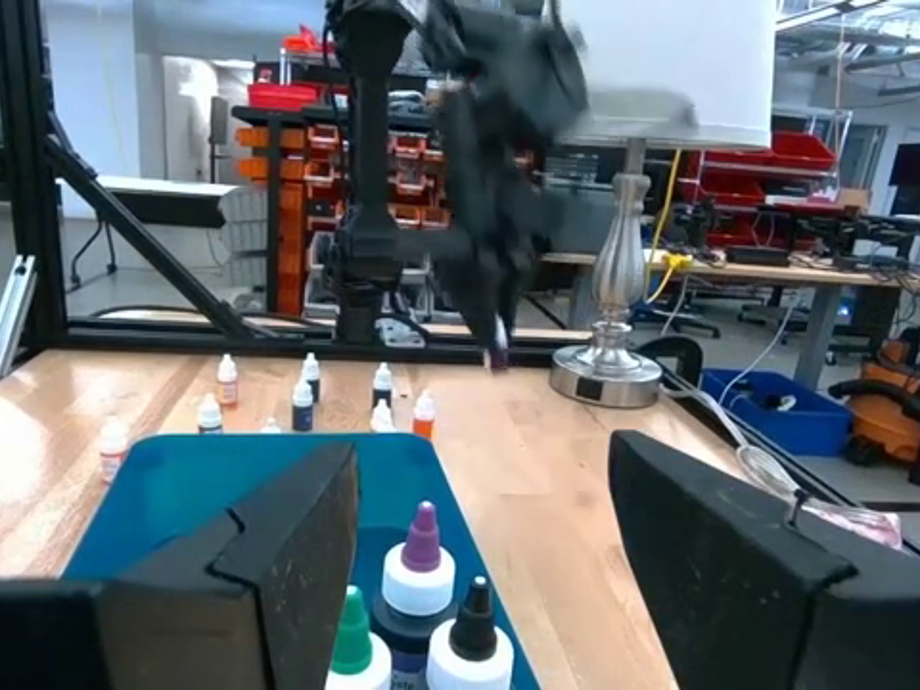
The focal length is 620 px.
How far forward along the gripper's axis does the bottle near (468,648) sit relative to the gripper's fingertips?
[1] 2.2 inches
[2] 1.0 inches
[1]
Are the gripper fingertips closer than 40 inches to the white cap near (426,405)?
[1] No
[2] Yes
[2]
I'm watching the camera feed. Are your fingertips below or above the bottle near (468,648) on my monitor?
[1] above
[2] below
[1]
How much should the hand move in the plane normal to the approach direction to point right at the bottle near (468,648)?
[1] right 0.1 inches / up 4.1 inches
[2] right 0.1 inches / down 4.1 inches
[2]
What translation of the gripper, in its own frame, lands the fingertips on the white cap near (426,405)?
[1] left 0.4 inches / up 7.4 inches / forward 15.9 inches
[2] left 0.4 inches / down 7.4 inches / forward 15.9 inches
[2]
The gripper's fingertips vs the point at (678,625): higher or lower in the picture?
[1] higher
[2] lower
[1]
